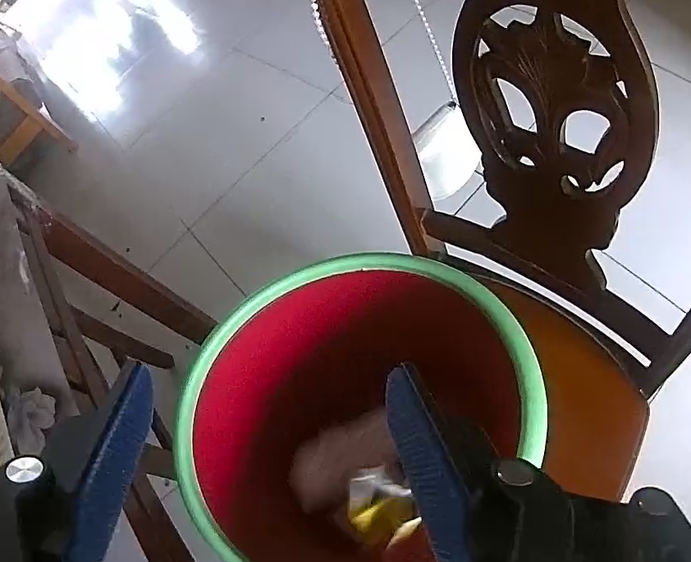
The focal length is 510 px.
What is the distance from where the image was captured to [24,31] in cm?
335.1

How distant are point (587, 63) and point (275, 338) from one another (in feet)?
1.018

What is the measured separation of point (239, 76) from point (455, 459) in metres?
1.824

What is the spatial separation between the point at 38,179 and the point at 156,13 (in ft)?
3.623

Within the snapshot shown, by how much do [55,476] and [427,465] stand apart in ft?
0.230

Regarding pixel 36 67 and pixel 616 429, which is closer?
pixel 616 429

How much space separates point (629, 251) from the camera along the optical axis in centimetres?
91.0

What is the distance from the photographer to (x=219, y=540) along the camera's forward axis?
29.4 cm

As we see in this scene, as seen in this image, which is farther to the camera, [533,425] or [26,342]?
[26,342]

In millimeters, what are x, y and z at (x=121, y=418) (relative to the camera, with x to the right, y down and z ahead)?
(-45, 29, 95)

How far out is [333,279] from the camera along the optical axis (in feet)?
1.244

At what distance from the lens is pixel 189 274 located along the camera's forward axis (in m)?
1.347

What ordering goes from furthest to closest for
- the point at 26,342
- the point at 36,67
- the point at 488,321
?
the point at 36,67 → the point at 26,342 → the point at 488,321

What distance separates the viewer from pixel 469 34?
0.329 meters

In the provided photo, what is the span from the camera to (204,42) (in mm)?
1915

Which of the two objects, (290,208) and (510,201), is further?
(290,208)

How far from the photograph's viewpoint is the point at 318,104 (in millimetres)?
1463

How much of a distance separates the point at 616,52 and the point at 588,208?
0.478ft

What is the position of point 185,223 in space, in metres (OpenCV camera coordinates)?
(-0.476, -0.169, 1.446)

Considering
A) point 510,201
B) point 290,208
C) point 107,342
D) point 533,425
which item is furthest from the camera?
point 290,208

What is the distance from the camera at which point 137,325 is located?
1.324m

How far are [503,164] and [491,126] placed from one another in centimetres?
3.7

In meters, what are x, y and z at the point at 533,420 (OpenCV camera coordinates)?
(0.110, 0.080, 0.271)
